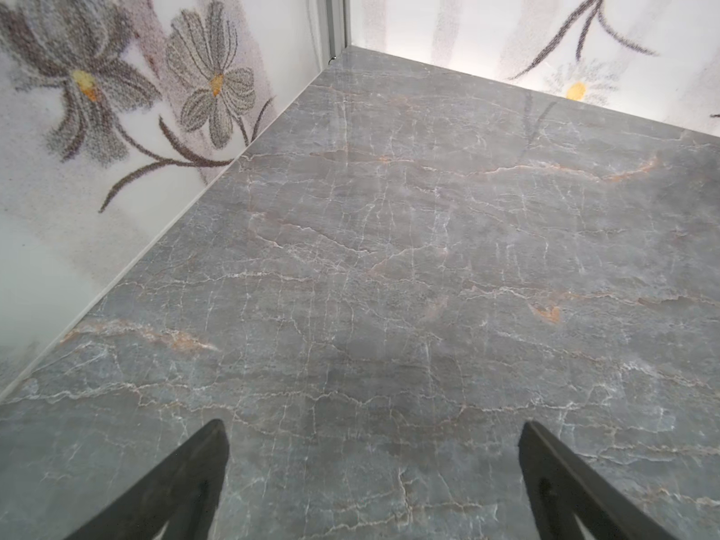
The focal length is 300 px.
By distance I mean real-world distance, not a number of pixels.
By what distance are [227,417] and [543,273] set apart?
8.81 inches

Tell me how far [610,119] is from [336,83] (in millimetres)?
305

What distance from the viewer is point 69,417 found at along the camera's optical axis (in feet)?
0.555

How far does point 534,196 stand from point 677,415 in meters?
0.166

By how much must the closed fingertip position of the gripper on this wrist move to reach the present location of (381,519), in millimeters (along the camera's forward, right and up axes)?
(50, 7, -63)

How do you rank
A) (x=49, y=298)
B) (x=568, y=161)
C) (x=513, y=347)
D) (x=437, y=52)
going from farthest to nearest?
(x=437, y=52)
(x=568, y=161)
(x=49, y=298)
(x=513, y=347)

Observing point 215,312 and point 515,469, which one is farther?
point 215,312

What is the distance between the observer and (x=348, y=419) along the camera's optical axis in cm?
16.8

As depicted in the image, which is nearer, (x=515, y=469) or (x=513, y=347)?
(x=515, y=469)

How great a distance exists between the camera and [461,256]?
0.730 ft

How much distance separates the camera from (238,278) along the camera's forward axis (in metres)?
0.215

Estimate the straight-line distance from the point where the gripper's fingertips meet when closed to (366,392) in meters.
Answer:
0.081

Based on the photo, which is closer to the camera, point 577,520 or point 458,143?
point 577,520

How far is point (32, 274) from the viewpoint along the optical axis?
0.203 metres

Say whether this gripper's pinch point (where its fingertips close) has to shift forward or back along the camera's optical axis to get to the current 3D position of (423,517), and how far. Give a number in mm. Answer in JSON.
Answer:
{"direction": "forward", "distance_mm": 50}

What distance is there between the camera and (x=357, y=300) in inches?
8.05

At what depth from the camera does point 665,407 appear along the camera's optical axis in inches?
6.64

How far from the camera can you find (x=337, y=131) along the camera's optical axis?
0.995ft

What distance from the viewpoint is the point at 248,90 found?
32.2 centimetres

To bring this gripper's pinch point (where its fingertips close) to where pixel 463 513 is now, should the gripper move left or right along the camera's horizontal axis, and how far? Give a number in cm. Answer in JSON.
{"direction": "right", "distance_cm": 4.7}

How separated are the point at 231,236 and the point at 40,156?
0.382ft

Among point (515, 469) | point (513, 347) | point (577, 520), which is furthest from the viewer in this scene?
point (513, 347)

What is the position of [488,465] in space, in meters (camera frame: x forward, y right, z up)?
(0.156, 0.067, -0.095)

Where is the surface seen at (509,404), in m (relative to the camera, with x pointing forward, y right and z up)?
(0.171, 0.086, -0.072)

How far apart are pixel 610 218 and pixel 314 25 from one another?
15.47 inches

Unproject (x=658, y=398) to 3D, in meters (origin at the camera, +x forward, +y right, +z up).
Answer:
(0.171, 0.174, -0.071)
